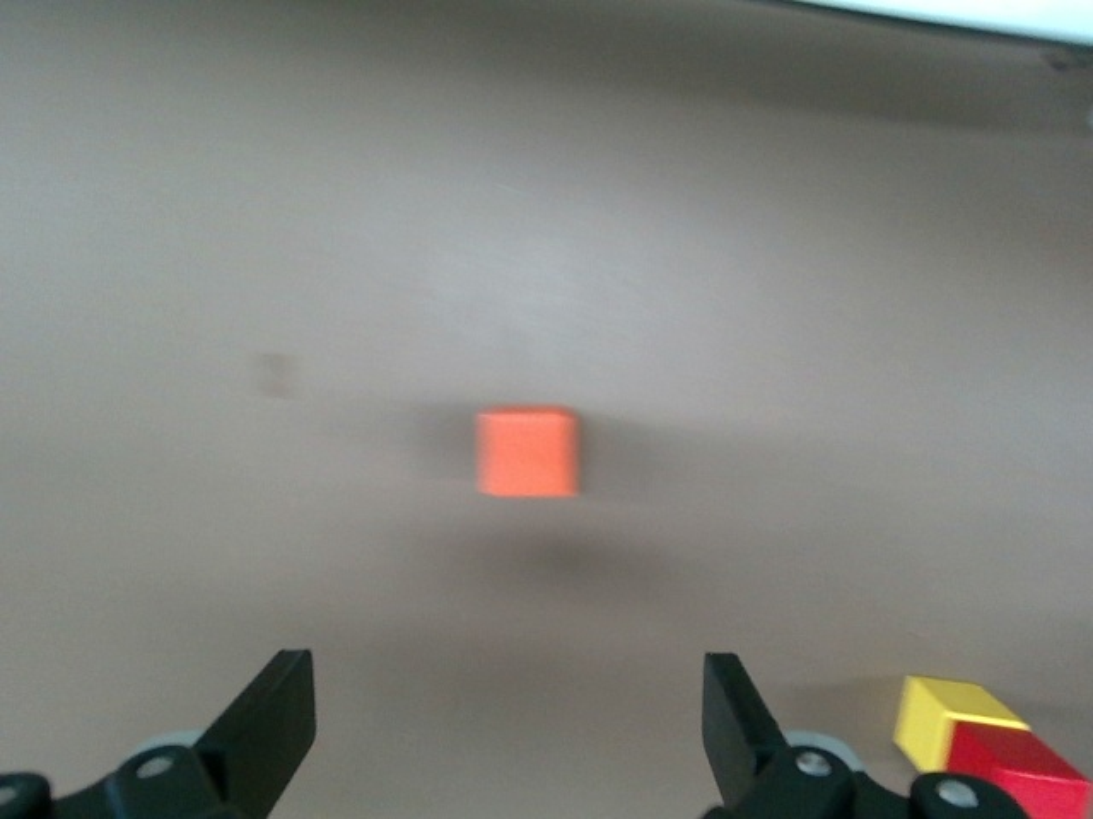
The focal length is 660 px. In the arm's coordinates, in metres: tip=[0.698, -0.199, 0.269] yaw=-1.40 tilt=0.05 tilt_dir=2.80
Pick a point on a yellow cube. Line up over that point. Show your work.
Yellow cube: pixel (935, 703)
Where the gripper would land: (544, 471)
Gap right in the image ≈ 0.245 m
Gap up in the image ≈ -0.155 m
Image right, in the arm's axes = (cos(yaw), sin(yaw)) = (cos(-1.40), sin(-1.40)) = (0.170, -0.985)
Image up, in the arm's axes = (-sin(yaw), cos(yaw)) = (0.985, 0.170)
Move = gap right * image right + gap up * image up = 0.245 * (0.170, -0.985) + (-0.155) * (0.985, 0.170) = (-0.111, -0.268) m
Goal = tip + move = (0.698, -0.199) + (-0.111, -0.268) = (0.587, -0.467) m
Length of the move = sqrt((-0.111)^2 + (-0.268)^2) = 0.290 m
Lined up before moving (within 0.02 m)? 0.290 >= 0.02, so no
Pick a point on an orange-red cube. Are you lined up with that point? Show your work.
Orange-red cube: pixel (525, 442)
Where the gripper would land: (544, 471)
Gap right in the image ≈ -0.010 m
Gap up in the image ≈ 0.018 m
Image right, in the arm's axes = (cos(yaw), sin(yaw)) = (cos(-1.40), sin(-1.40)) = (0.170, -0.985)
Image up, in the arm's axes = (-sin(yaw), cos(yaw)) = (0.985, 0.170)
Move = gap right * image right + gap up * image up = -0.010 * (0.170, -0.985) + 0.018 * (0.985, 0.170) = (0.016, 0.013) m
Goal = tip + move = (0.698, -0.199) + (0.016, 0.013) = (0.714, -0.186) m
Length of the move = sqrt(0.016^2 + 0.013^2) = 0.021 m
Lined up (within 0.02 m)? 0.021 >= 0.02, so no
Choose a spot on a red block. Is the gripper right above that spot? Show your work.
Red block: pixel (1008, 758)
Where the gripper would land: (544, 471)
Gap right in the image ≈ 0.261 m
Gap up in the image ≈ -0.160 m
Image right, in the arm's axes = (cos(yaw), sin(yaw)) = (cos(-1.40), sin(-1.40)) = (0.170, -0.985)
Image up, in the arm's axes = (-sin(yaw), cos(yaw)) = (0.985, 0.170)
Move = gap right * image right + gap up * image up = 0.261 * (0.170, -0.985) + (-0.160) * (0.985, 0.170) = (-0.113, -0.284) m
Goal = tip + move = (0.698, -0.199) + (-0.113, -0.284) = (0.585, -0.483) m
Length of the move = sqrt((-0.113)^2 + (-0.284)^2) = 0.306 m
Lined up (within 0.02 m)? 0.306 >= 0.02, so no
